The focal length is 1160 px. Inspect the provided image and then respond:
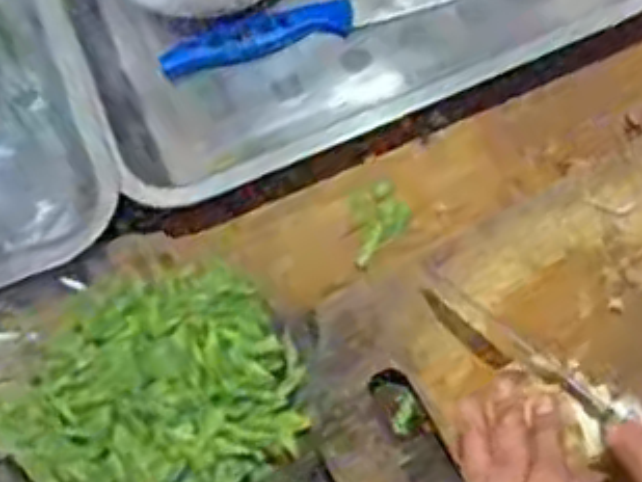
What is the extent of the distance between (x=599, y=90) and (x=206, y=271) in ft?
0.801

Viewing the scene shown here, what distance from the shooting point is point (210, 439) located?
0.596 m

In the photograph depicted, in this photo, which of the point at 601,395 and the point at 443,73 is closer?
the point at 601,395

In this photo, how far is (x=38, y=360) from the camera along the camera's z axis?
63.0cm

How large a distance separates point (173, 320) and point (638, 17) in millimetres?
319

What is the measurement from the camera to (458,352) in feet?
1.971

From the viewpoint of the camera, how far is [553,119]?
65.1cm

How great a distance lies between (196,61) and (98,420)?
219 mm

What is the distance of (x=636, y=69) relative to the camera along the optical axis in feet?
2.194

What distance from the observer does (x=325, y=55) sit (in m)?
0.705

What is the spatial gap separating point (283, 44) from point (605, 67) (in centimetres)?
19.3

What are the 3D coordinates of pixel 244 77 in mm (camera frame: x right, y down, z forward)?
(-44, -96, 704)

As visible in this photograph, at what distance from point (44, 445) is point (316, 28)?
0.916 ft

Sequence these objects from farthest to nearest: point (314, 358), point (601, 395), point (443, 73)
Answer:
point (443, 73) > point (314, 358) > point (601, 395)

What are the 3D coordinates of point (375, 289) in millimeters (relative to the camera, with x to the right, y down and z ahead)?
(29, 26, 623)

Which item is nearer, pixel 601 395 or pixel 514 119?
pixel 601 395

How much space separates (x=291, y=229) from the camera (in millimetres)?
648

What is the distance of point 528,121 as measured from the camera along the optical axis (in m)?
0.649

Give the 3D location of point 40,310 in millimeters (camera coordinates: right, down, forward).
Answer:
(-140, 35, 642)

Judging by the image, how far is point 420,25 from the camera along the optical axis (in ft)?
2.301

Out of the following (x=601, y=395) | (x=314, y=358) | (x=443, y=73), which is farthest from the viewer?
(x=443, y=73)

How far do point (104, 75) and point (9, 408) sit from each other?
196mm
